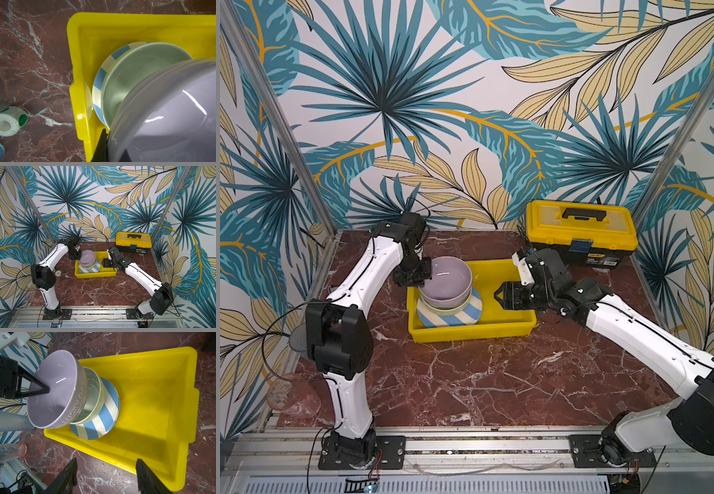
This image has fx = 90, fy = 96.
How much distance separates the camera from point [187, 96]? 10.1 cm
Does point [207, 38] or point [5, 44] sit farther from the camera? point [207, 38]
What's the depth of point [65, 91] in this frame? 22.5 cm
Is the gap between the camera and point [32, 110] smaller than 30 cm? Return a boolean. true
